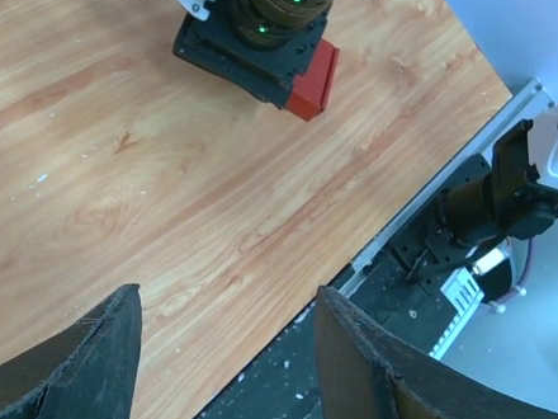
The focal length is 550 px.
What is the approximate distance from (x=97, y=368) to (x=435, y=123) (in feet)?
2.015

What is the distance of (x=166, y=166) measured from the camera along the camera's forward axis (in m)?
0.455

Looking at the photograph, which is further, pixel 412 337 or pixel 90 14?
pixel 412 337

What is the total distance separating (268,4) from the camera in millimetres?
339

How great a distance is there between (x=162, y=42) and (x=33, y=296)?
0.254 metres

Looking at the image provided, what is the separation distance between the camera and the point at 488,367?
57.0cm

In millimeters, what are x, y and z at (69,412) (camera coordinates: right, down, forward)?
(-31, 30, 77)

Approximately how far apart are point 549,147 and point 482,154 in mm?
223

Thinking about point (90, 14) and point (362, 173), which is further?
point (362, 173)

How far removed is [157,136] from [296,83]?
142 millimetres

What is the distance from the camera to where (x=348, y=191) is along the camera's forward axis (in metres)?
0.551

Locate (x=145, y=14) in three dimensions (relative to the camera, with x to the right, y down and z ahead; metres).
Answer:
(-0.122, -0.176, 0.492)

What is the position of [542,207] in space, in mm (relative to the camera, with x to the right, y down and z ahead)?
(224, -1, 489)

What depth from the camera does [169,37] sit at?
498 mm

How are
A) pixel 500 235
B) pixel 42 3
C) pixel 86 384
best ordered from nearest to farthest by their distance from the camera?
pixel 86 384 < pixel 42 3 < pixel 500 235

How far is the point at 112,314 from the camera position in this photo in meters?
0.112

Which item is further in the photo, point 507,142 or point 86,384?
point 507,142

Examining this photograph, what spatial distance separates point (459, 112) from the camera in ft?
2.244

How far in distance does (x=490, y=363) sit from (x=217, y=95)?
15.13 inches

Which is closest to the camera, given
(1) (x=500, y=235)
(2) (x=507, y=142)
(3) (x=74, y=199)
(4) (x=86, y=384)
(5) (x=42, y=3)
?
(4) (x=86, y=384)

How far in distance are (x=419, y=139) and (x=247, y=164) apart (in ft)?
0.751

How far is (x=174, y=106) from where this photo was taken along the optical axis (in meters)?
0.477

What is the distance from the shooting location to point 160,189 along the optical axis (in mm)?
445
